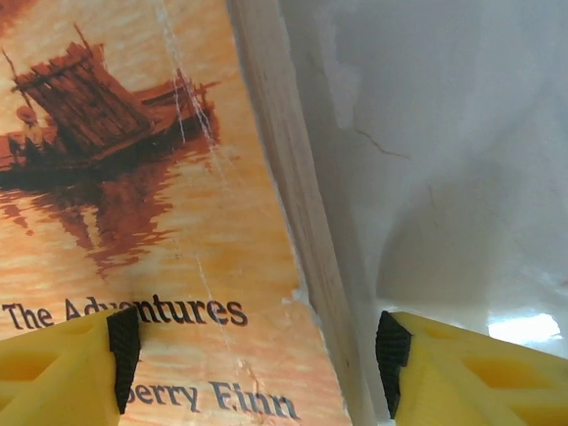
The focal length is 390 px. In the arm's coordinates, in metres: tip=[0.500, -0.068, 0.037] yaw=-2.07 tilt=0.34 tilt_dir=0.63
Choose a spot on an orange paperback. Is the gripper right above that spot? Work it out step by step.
Orange paperback: pixel (118, 201)
Where the gripper would land: (258, 328)
Error right in the image ≈ -0.029 m
Error up in the image ≈ 0.033 m
Image right, in the arm's axes = (cos(yaw), sin(yaw)) = (cos(-2.07), sin(-2.07)) = (-0.479, -0.878)
Image up, in the arm's axes = (-sin(yaw), cos(yaw)) = (0.878, -0.479)
Move = error right × image right + error up × image up = -0.029 × (-0.479, -0.878) + 0.033 × (0.878, -0.479) = (0.043, 0.010) m
New position = tip + move = (0.500, -0.068) + (0.043, 0.010) = (0.543, -0.058) m
Length of the move = √(0.043² + 0.010²) = 0.044 m
Lined up (within 0.02 m)? 0.044 ≥ 0.02, so no
